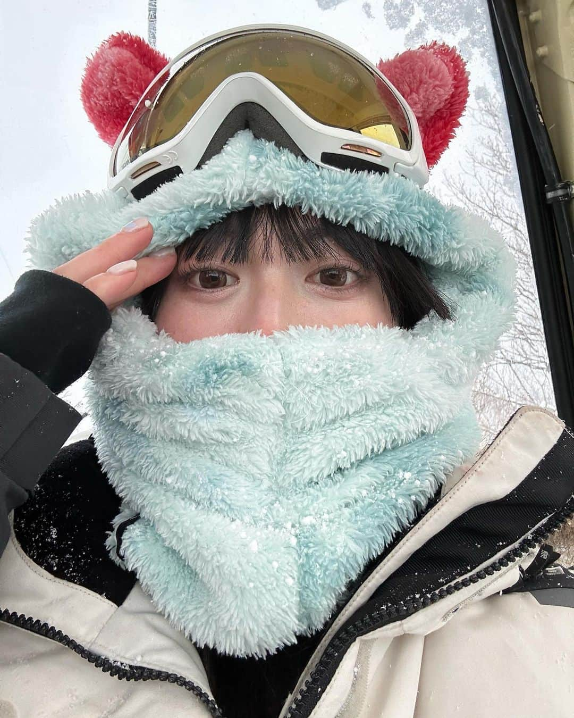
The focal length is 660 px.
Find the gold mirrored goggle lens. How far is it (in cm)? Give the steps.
Location: (288, 71)
Edges: (140, 101), (387, 86)
Size in the image = sqrt((387 - 140)^2 + (101 - 86)^2) = 247 px
True size: about 13.4 cm
Depth = focal length * true size / size in the image = 660 * 13.4 / 247 = 35.8 cm
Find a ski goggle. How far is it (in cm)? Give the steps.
Location: (285, 92)
Edges: (132, 113), (405, 102)
Size in the image = sqrt((405 - 132)^2 + (113 - 102)^2) = 273 px
True size: about 14.6 cm
Depth = focal length * true size / size in the image = 660 * 14.6 / 273 = 35.3 cm
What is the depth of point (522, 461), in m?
0.284
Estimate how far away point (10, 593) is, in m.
0.284
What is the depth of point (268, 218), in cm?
32.8
